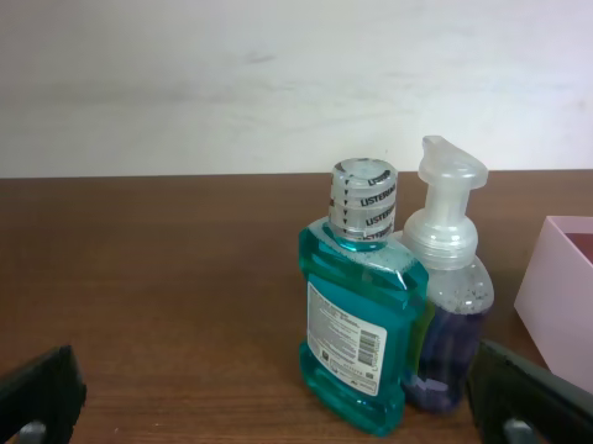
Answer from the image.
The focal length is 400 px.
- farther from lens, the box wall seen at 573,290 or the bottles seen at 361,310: the box wall
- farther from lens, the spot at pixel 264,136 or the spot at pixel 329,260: the spot at pixel 264,136
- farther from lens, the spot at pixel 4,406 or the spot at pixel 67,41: the spot at pixel 67,41
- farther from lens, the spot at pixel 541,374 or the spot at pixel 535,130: the spot at pixel 535,130
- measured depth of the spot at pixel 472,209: 52.8 centimetres
